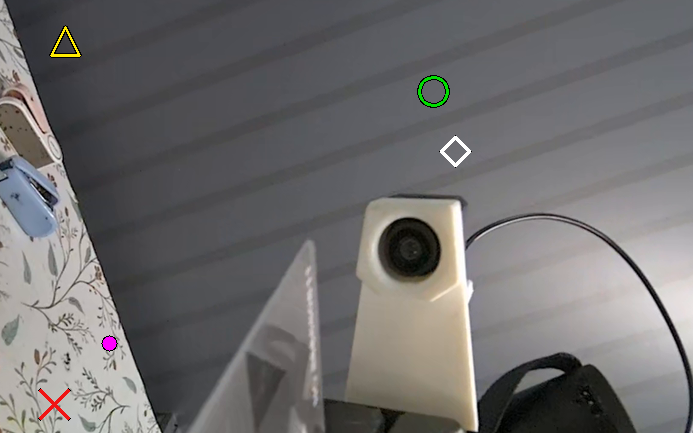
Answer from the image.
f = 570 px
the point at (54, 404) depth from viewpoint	410 mm
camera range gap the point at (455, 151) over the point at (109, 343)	103 mm
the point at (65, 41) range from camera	604 mm
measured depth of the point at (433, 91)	634 mm
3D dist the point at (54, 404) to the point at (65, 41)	370 mm
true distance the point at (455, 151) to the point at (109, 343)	405 mm
